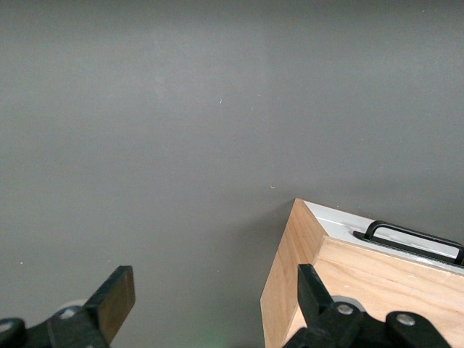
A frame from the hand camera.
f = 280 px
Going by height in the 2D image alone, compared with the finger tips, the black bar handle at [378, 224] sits higher.
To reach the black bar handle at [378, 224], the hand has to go right.
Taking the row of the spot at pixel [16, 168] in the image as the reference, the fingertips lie below it.
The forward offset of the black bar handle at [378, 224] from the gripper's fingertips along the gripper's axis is 11 in.
